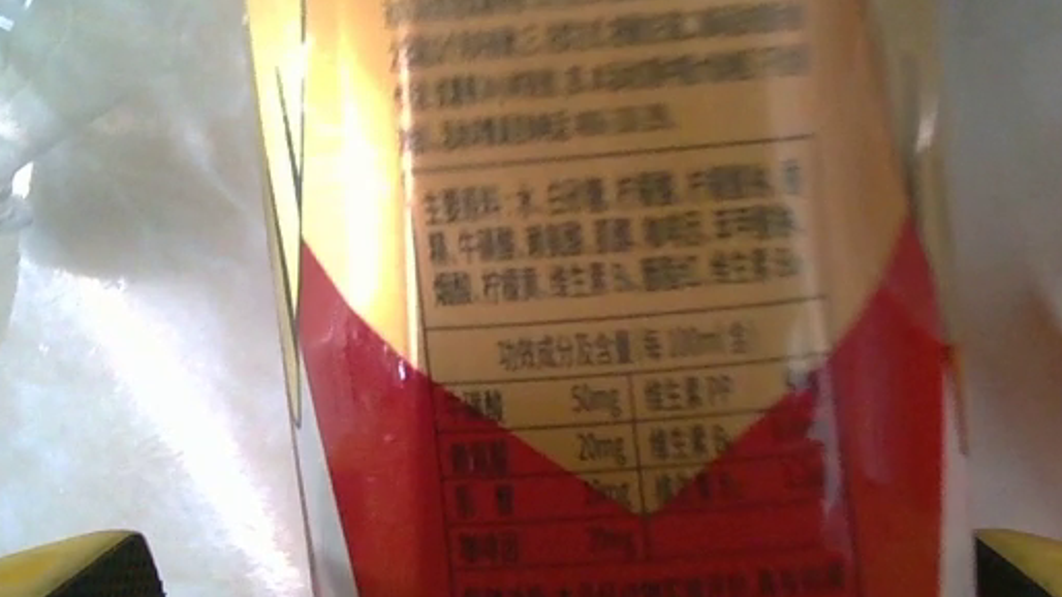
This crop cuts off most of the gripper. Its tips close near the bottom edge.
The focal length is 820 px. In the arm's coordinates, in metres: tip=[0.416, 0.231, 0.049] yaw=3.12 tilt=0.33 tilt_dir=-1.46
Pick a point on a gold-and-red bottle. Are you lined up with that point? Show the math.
Gold-and-red bottle: pixel (610, 279)
Where the gripper would land: (553, 571)
Gap right in the picture ≈ 0.005 m
Gap up in the picture ≈ 0.038 m
Picture right, in the arm's axes = (cos(yaw), sin(yaw)) = (cos(3.12), sin(3.12)) = (-1.000, 0.022)
Picture up, in the arm's axes = (-sin(yaw), cos(yaw)) = (-0.022, -1.000)
Move = gap right * picture right + gap up * picture up = 0.005 * (-1.000, 0.022) + 0.038 * (-0.022, -1.000) = (-0.006, -0.038) m
Target = tip + move = (0.416, 0.231) + (-0.006, -0.038) = (0.410, 0.193) m
Length of the move = sqrt((-0.006)^2 + (-0.038)^2) = 0.038 m
Lined up (within 0.02 m)? 0.038 >= 0.02, so no
